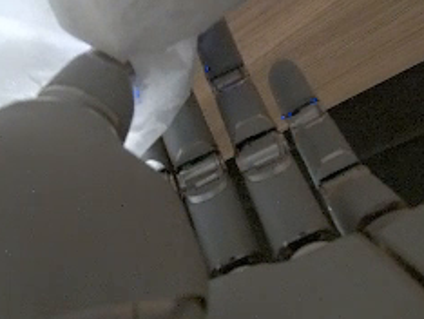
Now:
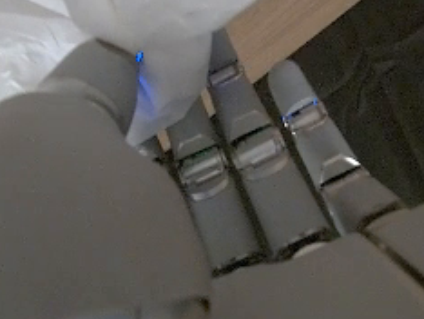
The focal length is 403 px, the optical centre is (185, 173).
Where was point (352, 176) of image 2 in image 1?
on the gripper
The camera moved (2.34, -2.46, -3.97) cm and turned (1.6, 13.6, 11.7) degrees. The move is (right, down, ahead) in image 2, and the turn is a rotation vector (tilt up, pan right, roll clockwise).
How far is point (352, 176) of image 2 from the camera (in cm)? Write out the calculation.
In image 1: it moves with the camera, so can't triangulate
Depth ≈ 12.1 cm
